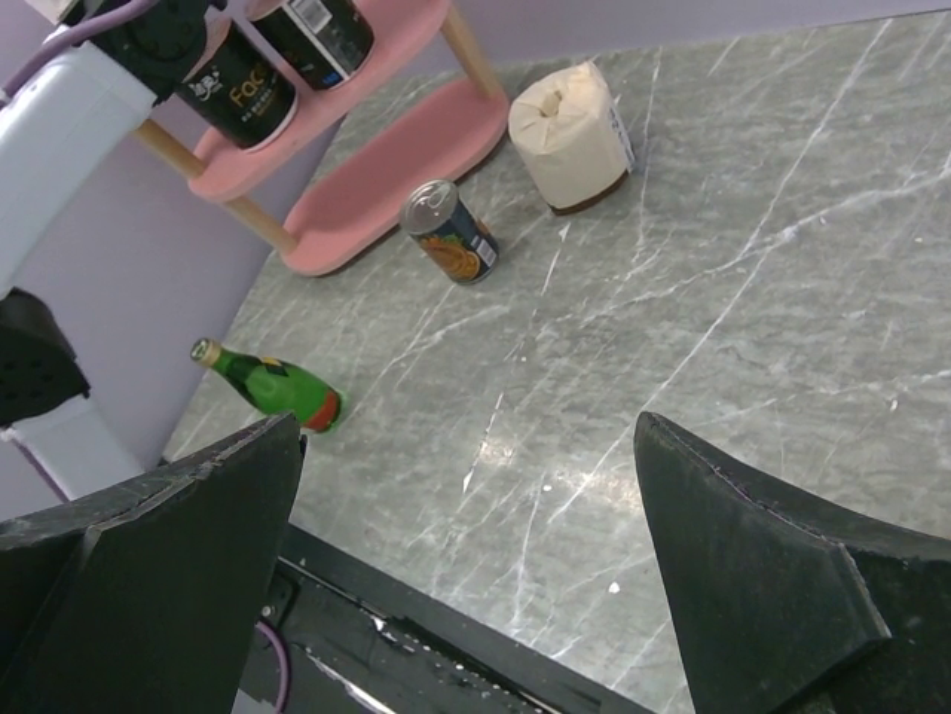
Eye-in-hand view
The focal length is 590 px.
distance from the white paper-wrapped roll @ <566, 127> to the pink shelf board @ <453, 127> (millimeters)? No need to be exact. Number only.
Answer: 277
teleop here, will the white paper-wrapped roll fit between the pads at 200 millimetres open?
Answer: yes
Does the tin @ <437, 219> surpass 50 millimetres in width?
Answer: yes
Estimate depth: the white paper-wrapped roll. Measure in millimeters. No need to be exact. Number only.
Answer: 580
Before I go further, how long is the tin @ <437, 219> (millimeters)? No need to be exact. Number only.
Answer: 126
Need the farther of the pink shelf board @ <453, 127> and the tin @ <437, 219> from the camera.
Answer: pink shelf board
